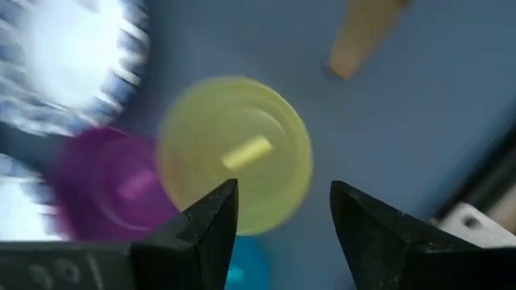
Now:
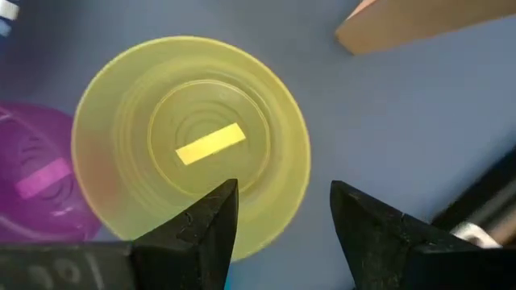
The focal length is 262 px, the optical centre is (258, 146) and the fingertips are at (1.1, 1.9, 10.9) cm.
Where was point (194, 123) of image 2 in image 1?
[234, 138]
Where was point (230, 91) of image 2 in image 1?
[259, 113]
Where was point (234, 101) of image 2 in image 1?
[262, 121]
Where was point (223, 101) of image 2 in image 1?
[254, 122]
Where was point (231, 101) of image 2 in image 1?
[260, 121]
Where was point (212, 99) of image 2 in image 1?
[247, 120]
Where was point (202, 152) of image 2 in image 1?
[241, 160]
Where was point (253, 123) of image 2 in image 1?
[277, 137]
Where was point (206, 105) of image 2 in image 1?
[243, 124]
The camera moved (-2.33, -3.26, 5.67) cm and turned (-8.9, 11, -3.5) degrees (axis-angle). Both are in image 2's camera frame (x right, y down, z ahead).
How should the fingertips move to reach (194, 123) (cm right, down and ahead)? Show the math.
In image 1: (234, 138)
Lens distortion: small
With the camera's turn undone = (234, 138) rotated by (8.9, -11, 3.5) degrees = (183, 92)
Disparity in y = 92 - 123 = -31 px
Pixels from centre = 92 - 146 = -54 px
Depth = (focal length * move down - pixels from centre * move ahead) / disparity = (262 * (-3.26) - (-54) * 5.67) / (-31) = (-854.12 - (-306.18)) / (-31) = -547.94 / (-31) = 17.7 cm
Right of the camera = (x - centre x) * depth / focal length = (194 - 258) * 17.7 / 262 = -4.3 cm
Down from the camera = (y - centre y) * depth / focal length = (123 - 146) * 17.7 / 262 = -1.6 cm
Offset = (right, down, depth) - fingertips = (-4.3, -1.6, 17.7) - (1.1, 1.9, 10.9) = (-5.4, -3.5, 6.8) cm
If I closed now, would that point be between the fingertips? no
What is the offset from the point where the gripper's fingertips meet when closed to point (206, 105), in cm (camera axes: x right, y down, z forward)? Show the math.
In image 1: (243, 124)
Lens distortion: small
With the camera's turn undone = (243, 124) rotated by (8.9, -11, 3.5) degrees = (193, 78)
Disparity in y = 78 - 105 = -27 px
Pixels from centre = 78 - 146 = -68 px
Depth = (focal length * move down - pixels from centre * move ahead) / disparity = (262 * (-3.26) - (-68) * 5.67) / (-27) = (-854.12 - (-385.56)) / (-27) = -468.56 / (-27) = 17.4 cm
Right of the camera = (x - centre x) * depth / focal length = (206 - 258) * 17.4 / 262 = -3.5 cm
Down from the camera = (y - centre y) * depth / focal length = (105 - 146) * 17.4 / 262 = -2.7 cm
Offset = (right, down, depth) - fingertips = (-3.5, -2.7, 17.4) - (1.1, 1.9, 10.9) = (-4.6, -4.6, 6.5) cm
If I closed now, would that point be between the fingertips? no
